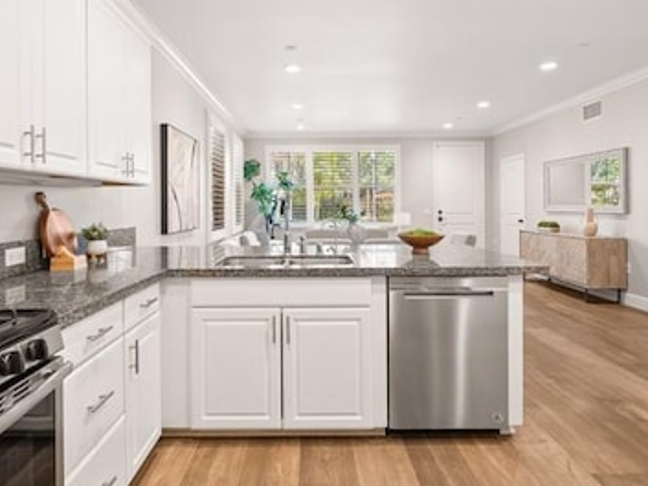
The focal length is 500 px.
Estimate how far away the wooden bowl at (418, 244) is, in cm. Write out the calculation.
Opposite edges: (398, 237), (444, 237)
Real size: about 27.1 cm
Apparent size = 444 - 398 = 46 px
Depth = focal length * real size / apparent size = 500 * 27.1 / 46 = 294.6 cm
